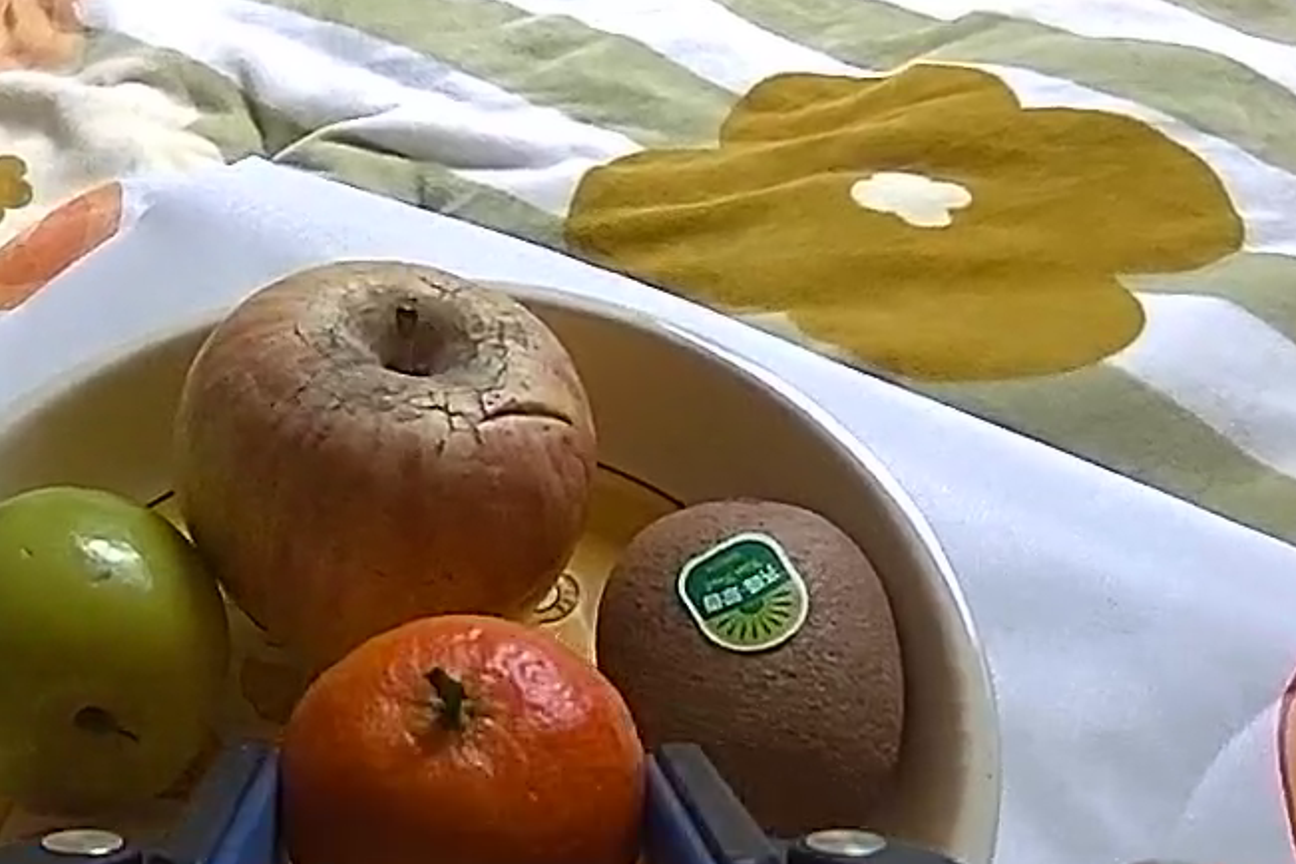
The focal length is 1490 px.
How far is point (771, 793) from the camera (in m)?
0.218
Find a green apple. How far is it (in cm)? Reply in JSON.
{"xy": [70, 644], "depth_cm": 22.6}
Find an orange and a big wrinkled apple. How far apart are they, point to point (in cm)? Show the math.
Orange: pixel (456, 769), depth ≈ 12.7 cm
Big wrinkled apple: pixel (381, 429), depth ≈ 23.0 cm
Gap across the image ≈ 3.1 cm
Depth gap = 23.0 − 12.7 = 10.3 cm
Straight-line distance = √(gap across the image² + depth gap²) = √(3.1² + 10.3²) = 10.8 cm
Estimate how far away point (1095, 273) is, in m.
0.590
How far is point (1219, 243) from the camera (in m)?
0.604
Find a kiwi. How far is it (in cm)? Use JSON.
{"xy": [801, 715], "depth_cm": 21.8}
